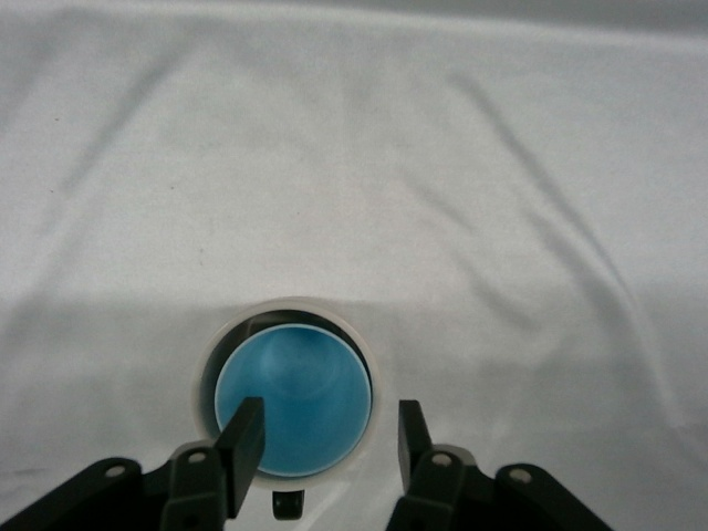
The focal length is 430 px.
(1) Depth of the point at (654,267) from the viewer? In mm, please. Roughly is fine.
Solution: 313
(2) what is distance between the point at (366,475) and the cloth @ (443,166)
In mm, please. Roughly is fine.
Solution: 223
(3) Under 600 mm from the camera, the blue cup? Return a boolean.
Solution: true
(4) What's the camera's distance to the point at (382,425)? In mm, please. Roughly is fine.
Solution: 300
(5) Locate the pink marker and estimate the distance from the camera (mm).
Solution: can't see any pink marker
